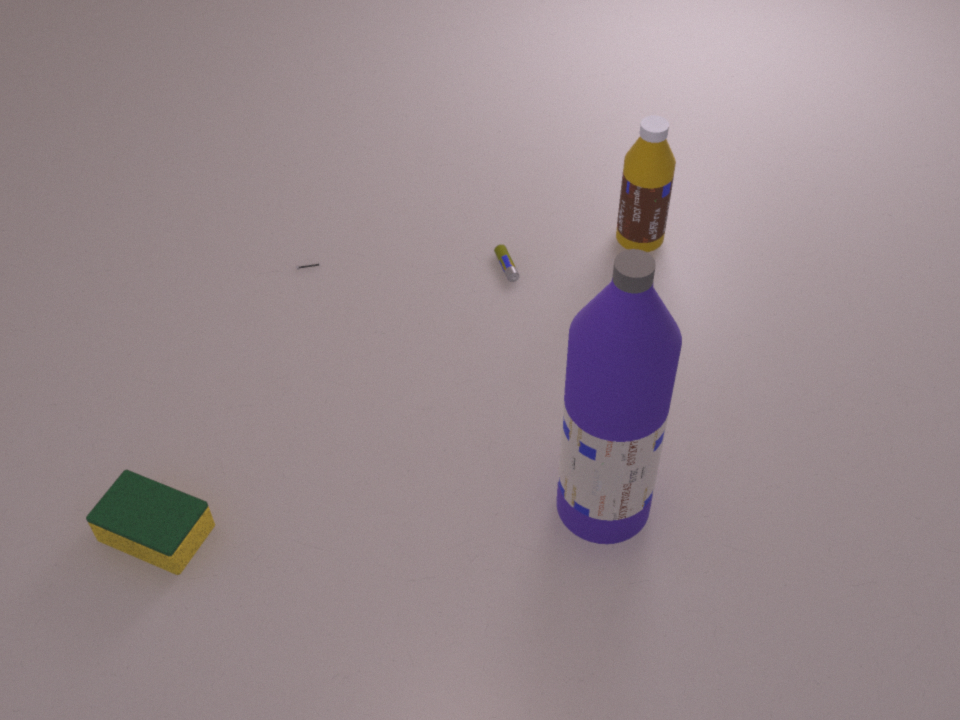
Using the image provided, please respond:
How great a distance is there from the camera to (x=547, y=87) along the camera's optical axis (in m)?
1.454

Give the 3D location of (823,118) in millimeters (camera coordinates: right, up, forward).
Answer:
(450, 316, 1400)

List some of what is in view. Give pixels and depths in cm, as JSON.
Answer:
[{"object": "battery", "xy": [506, 263], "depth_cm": 120.5}, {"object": "bottle", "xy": [646, 188], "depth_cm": 116.4}]

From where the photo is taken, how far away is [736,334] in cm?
114.8

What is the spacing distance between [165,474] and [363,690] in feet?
0.994

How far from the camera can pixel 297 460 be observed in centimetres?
104.4

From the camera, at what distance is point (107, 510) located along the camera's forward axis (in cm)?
96.2

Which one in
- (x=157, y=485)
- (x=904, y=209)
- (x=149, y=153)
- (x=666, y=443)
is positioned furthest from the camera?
(x=149, y=153)

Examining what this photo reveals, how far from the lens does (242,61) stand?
4.935ft

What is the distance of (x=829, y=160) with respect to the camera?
1342 millimetres

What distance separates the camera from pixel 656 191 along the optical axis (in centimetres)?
116.7

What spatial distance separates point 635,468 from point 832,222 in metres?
0.534

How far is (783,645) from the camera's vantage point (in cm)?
91.0

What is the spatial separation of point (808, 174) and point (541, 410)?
507 millimetres

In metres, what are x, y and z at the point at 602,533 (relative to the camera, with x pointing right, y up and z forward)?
(0.111, -0.157, 0.964)

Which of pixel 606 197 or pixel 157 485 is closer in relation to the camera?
pixel 157 485

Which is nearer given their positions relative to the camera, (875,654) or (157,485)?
(875,654)

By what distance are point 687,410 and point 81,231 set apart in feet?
2.423
